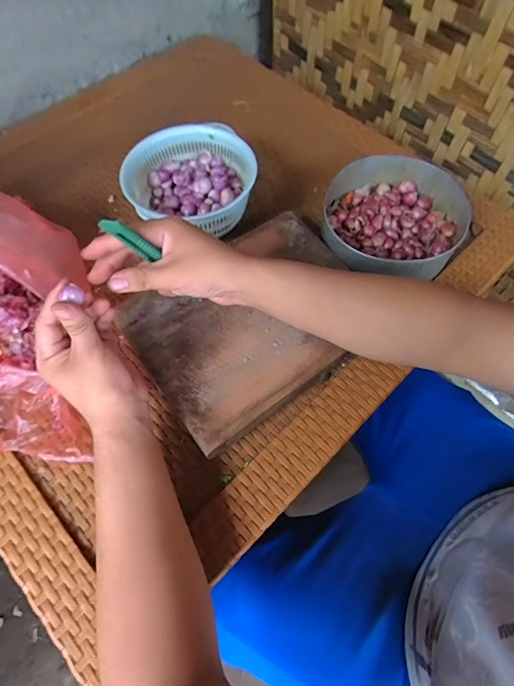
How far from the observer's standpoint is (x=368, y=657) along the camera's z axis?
41.3 centimetres

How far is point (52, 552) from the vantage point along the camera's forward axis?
0.404 metres

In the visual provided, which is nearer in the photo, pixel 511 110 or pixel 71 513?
pixel 71 513

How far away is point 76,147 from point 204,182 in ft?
1.026

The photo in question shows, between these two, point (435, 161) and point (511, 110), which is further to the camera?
point (435, 161)

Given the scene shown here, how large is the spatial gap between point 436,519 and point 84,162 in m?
0.786

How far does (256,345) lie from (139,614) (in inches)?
11.38

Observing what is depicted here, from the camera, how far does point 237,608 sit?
477 mm

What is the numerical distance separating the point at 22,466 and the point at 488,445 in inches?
23.67

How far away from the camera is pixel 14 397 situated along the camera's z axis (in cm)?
47.8

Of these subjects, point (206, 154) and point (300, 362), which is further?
point (206, 154)

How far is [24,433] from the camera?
1.511 feet

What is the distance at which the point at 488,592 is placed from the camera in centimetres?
29.6

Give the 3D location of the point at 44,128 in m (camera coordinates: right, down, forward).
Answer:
(-0.389, -0.394, 0.736)

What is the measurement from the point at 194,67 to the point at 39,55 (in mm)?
280

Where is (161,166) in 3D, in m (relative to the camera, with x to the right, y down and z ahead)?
(-0.140, -0.260, 0.581)

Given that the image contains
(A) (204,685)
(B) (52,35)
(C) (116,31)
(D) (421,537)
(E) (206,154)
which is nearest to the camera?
(A) (204,685)

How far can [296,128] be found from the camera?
70.8 centimetres

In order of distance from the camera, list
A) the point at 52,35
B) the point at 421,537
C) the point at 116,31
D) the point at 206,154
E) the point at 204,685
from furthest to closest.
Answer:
the point at 116,31 → the point at 52,35 → the point at 206,154 → the point at 421,537 → the point at 204,685

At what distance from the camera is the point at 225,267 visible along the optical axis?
0.380m

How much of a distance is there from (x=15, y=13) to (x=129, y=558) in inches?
33.23

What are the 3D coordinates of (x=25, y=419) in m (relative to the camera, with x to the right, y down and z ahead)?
(-0.268, 0.089, 0.462)

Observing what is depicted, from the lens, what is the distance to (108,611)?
31.2 centimetres
